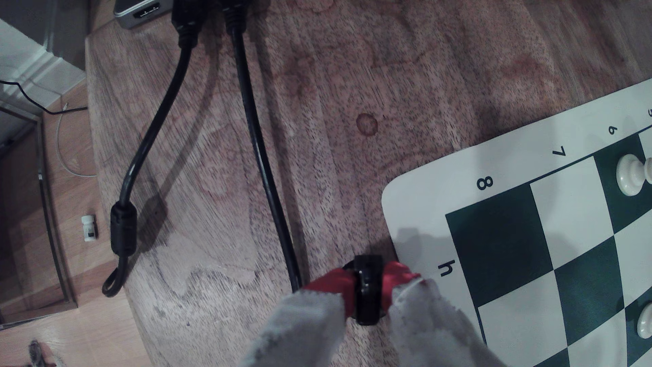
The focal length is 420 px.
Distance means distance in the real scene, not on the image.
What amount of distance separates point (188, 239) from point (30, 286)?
3.811 feet

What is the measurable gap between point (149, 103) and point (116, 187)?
0.126ft

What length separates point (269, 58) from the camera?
156 millimetres

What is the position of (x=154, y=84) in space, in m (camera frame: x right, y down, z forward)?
(-0.080, -0.046, 0.157)

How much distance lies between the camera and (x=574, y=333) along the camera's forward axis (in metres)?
0.143

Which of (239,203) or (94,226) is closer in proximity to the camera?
(239,203)

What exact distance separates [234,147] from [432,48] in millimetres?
87

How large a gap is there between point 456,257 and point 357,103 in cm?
6.8

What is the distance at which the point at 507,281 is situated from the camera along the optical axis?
5.73 inches

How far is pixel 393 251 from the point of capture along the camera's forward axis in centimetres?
14.9

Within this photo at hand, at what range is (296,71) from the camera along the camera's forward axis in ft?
0.509

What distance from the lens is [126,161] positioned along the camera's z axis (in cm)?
15.4

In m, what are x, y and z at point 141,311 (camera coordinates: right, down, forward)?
(-0.084, 0.050, 0.150)

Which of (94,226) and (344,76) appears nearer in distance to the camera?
(344,76)

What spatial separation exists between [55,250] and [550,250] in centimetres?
113.8

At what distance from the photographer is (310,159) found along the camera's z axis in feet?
0.499

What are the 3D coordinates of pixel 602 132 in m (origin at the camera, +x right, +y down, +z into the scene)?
(0.115, -0.027, 0.149)

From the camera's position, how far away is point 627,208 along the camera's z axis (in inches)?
5.75

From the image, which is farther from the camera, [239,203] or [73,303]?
[73,303]

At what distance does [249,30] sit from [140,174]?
7.4 centimetres

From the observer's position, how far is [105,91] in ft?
0.516
